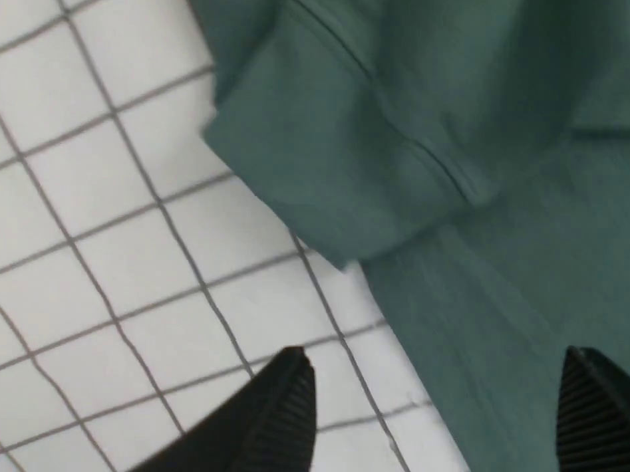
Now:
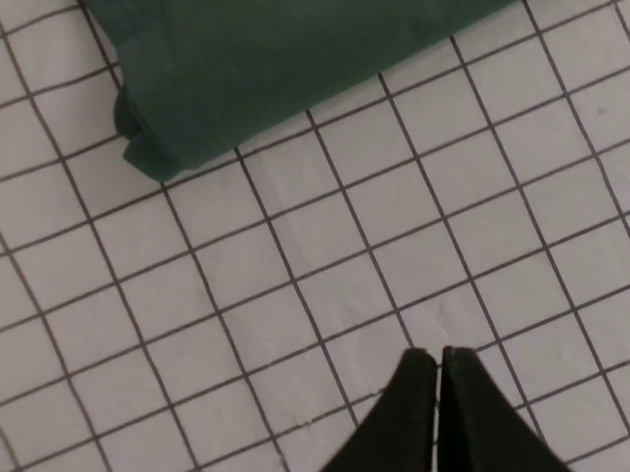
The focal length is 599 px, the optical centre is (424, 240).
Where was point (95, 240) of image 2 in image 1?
[123, 129]
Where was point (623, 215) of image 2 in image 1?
out of view
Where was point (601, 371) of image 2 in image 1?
out of view
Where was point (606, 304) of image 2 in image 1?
out of view
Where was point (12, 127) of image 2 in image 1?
out of view
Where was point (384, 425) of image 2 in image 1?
on the gripper
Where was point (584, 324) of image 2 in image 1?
out of view
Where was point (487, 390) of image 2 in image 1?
on the gripper
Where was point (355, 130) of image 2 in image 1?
out of view
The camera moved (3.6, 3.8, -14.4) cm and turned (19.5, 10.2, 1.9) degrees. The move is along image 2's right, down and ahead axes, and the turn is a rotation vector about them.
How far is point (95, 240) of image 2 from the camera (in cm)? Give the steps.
Match in image 1: (123, 129)
Lens distortion: small
With the camera's turn undone = (123, 129) rotated by (-19.5, -10.2, -1.9) degrees = (-26, 348)
Disparity in x = -26 - 95 = -121 px
Pixels from centre = -26 - 424 = -450 px
Depth = (focal length * move right - pixels from centre * move ahead) / disparity = (599 * 3.6 - (-450) * (-14.4)) / (-121) = (2156.4 - 6480) / (-121) = -4323.6 / (-121) = 35.7 cm
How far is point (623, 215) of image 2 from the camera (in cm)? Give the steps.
Match in image 1: out of view, so can't triangulate
Depth ≈ 35.5 cm
